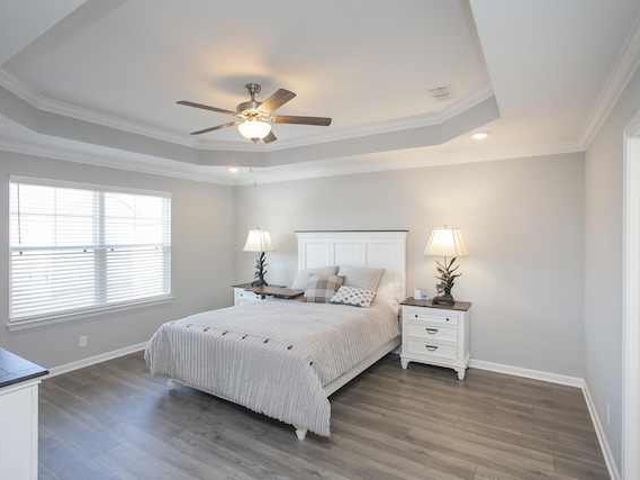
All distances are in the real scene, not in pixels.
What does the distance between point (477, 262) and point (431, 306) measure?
746mm

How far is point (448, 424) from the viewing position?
2837 millimetres

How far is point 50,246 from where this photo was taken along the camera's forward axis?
3.89 meters

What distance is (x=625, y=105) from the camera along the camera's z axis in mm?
1999

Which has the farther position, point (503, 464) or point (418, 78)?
point (418, 78)

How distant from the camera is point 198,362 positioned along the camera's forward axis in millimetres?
3160

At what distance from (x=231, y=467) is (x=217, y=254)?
12.4 feet

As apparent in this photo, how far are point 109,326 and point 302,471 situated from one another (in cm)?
323

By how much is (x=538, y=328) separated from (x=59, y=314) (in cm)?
506

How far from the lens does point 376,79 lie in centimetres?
278

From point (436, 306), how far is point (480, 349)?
0.77 m

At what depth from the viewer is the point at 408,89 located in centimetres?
296

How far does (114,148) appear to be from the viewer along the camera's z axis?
12.5 ft

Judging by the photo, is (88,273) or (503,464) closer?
(503,464)

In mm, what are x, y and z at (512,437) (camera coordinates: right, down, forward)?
(1415, 1455, 2636)

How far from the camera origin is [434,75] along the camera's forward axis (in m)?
2.71

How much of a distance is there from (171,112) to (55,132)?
40.6 inches

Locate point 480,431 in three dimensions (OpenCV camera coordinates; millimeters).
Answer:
(1226, 1456, 2734)

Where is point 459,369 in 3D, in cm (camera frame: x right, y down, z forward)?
(144, 133, 371)

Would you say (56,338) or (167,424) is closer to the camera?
(167,424)

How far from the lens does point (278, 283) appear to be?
18.3ft

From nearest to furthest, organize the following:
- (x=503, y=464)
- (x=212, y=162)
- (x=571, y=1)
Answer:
(x=571, y=1), (x=503, y=464), (x=212, y=162)

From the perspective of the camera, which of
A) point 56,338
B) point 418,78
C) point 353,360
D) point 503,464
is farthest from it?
point 56,338
